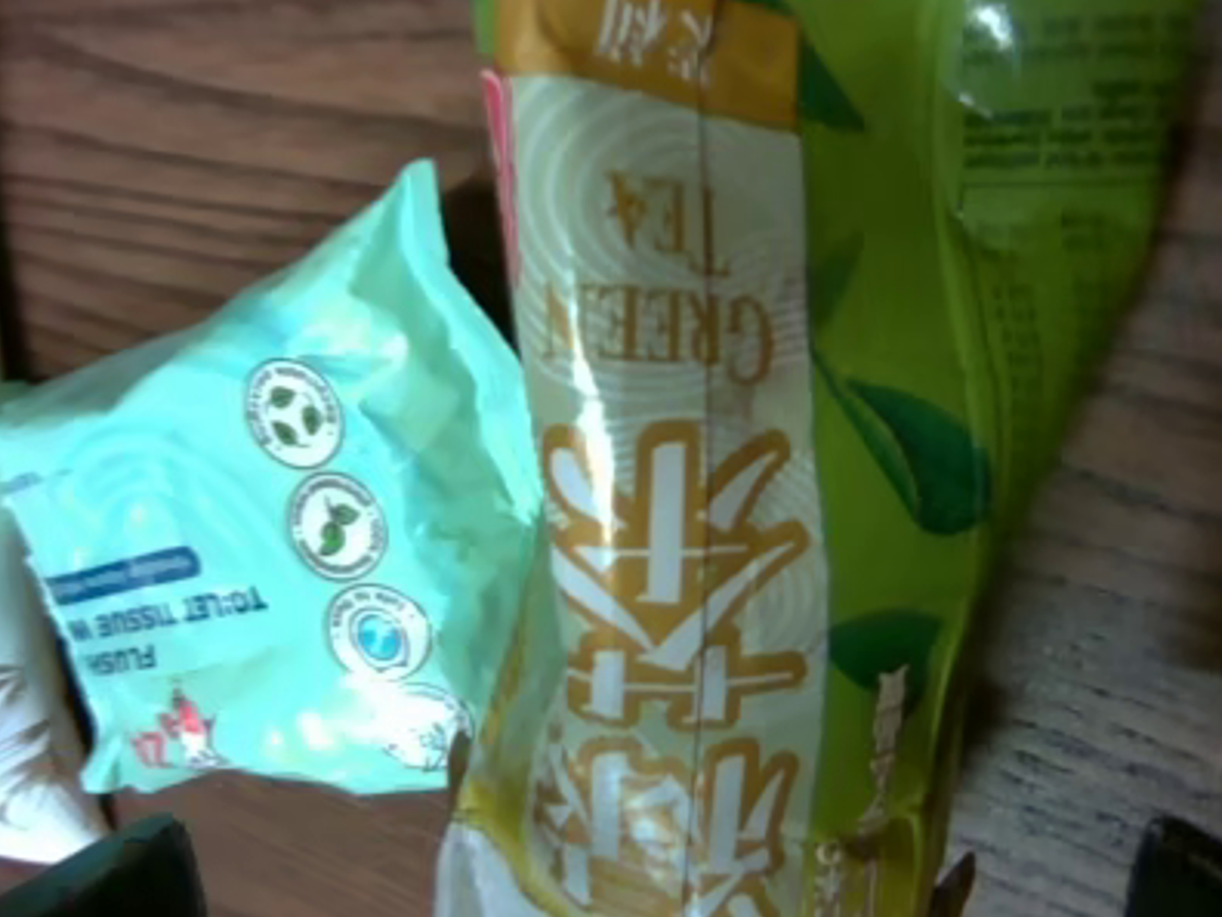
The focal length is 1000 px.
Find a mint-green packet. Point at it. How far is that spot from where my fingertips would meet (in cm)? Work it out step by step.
Where the fingertips would meet: at (655, 872), depth: about 9.5 cm
Mint-green packet: at (273, 480), depth: about 13.1 cm
Forward = object depth - fingertip depth = 13.1 - 9.5 = 3.6 cm
Right of the fingertips: about -5.0 cm
Down from the fingertips: about -3.8 cm
Distance = sqrt(forward^2 + right^2 + down^2) = sqrt(3.6^2 + (-5.0)^2 + (-3.8)^2) = 7.2 cm
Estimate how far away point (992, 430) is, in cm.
7.9
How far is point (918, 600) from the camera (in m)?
0.078
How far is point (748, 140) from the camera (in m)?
0.070
